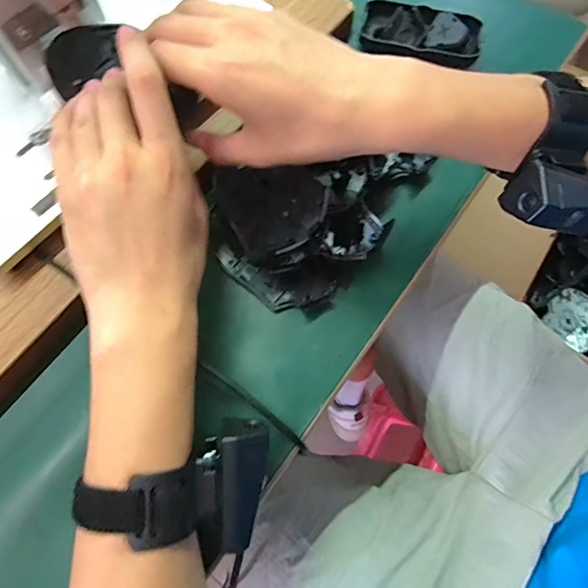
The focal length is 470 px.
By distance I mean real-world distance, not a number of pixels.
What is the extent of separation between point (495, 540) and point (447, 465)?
0.122 meters

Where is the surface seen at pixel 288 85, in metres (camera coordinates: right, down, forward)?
(-0.003, -0.110, 0.238)

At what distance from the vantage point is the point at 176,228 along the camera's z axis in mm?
258

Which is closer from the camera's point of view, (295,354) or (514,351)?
(295,354)

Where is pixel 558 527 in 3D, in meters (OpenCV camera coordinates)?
(0.234, 0.205, 0.425)

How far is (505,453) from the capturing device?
46.4 cm

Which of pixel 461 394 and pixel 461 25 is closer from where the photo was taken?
pixel 461 25

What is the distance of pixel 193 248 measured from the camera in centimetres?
27.6

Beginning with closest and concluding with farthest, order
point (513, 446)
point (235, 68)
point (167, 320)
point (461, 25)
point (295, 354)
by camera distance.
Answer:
1. point (235, 68)
2. point (167, 320)
3. point (295, 354)
4. point (461, 25)
5. point (513, 446)

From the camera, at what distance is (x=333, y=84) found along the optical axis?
0.802 ft

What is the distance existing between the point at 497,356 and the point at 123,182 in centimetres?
40.5

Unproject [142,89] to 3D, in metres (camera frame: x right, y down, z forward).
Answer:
(-0.078, -0.106, 0.233)

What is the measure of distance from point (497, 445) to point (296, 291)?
0.274 m

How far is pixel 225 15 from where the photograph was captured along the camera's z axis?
0.247 meters

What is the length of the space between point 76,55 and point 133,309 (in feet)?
0.624

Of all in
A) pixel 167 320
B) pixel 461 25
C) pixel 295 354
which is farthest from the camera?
pixel 461 25

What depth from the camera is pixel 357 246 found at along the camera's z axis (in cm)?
35.2

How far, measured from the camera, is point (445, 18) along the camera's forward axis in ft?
1.334

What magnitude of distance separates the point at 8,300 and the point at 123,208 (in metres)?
0.150

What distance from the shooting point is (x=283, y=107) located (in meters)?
0.244

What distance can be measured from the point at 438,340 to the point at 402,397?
0.157 metres

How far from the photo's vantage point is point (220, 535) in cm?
28.4
